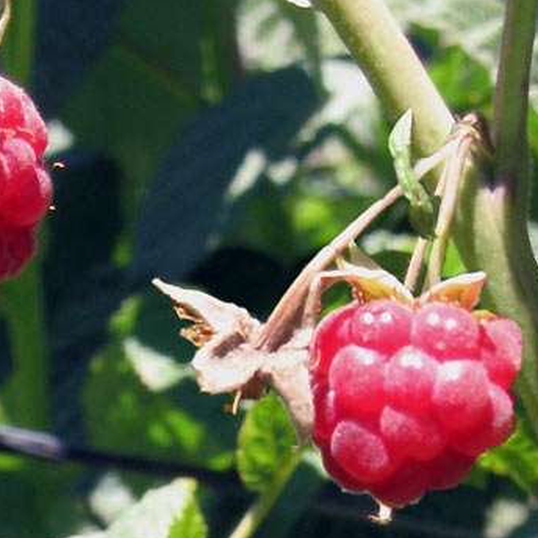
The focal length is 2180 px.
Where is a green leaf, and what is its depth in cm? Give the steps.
Pixel: (216, 171)
Endpoints: (132, 276), (297, 69)
Size in the image = sqrt((297 - 132)**2 + (276 - 69)**2) = 265 px
True size ~ 3.3 cm
Depth = focal length * true size / size in the image = 2180 * 3.3 / 265 = 27.1 cm
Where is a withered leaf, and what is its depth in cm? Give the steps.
Pixel: (244, 355)
Endpoints: (154, 282), (312, 407)
Size in the image = sqrt((312 - 154)**2 + (407 - 282)**2) = 201 px
True size ~ 1.5 cm
Depth = focal length * true size / size in the image = 2180 * 1.5 / 201 = 16.3 cm
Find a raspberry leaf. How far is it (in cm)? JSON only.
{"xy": [141, 535], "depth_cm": 21.3}
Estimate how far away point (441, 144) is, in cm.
17.2
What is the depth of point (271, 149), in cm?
27.0
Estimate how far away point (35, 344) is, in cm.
26.9
